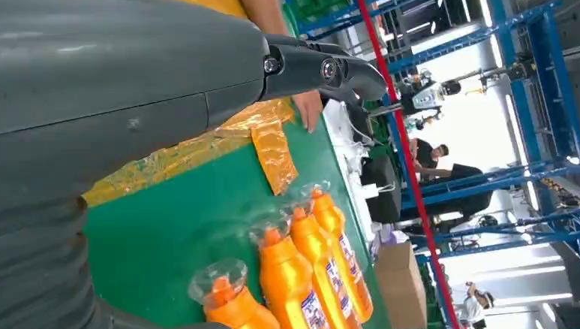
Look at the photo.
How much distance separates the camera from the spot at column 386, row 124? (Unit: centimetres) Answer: 248.3
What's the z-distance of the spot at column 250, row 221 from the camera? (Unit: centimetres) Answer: 47.9
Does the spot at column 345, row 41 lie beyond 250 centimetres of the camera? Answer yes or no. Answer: yes
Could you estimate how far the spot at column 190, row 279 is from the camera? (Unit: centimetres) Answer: 34.7
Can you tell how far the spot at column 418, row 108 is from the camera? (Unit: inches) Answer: 132.4
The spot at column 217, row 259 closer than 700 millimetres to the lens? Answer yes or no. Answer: yes
